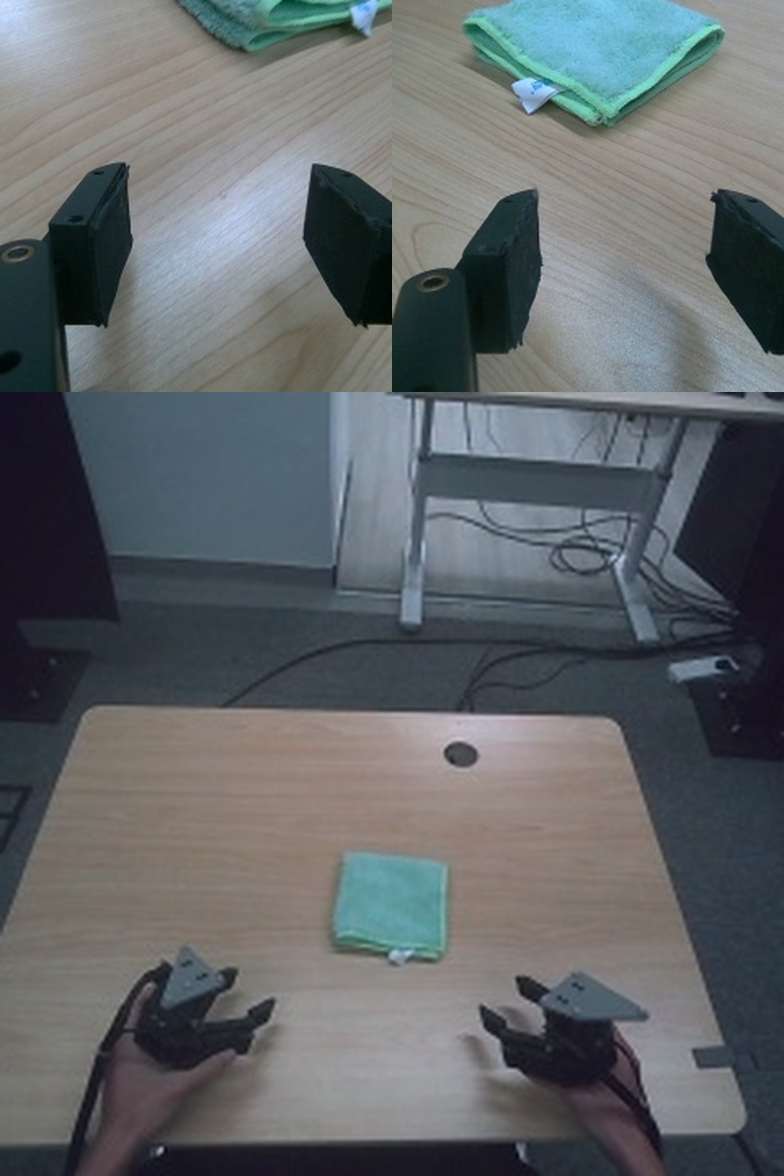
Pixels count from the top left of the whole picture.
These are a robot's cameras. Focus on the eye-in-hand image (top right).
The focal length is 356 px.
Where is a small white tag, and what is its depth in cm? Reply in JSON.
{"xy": [531, 92], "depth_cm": 19.5}
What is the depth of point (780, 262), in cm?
7.1
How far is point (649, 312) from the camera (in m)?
0.124
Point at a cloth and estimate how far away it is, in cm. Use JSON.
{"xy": [601, 45], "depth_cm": 21.4}
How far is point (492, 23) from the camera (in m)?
0.215
